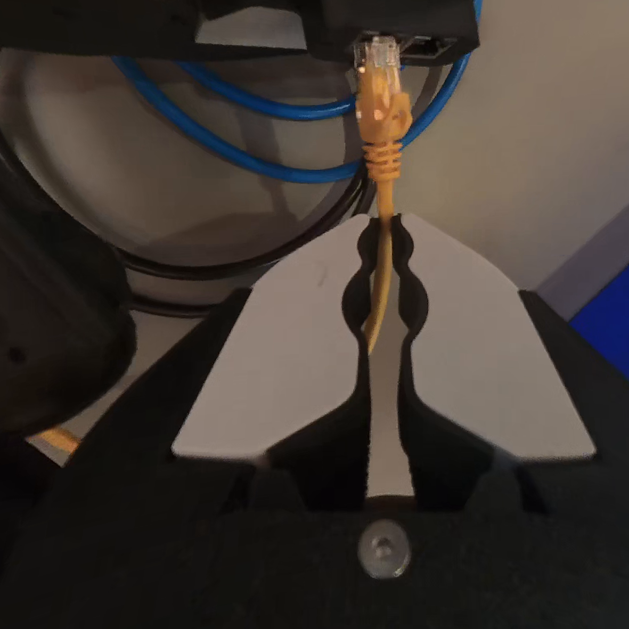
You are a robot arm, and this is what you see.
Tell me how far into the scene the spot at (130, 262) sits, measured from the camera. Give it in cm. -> 18.3 cm
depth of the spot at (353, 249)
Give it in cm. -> 10.6 cm
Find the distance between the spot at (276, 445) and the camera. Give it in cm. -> 6.9 cm
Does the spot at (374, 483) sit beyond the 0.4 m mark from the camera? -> Nope
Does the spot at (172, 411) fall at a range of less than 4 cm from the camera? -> Nope
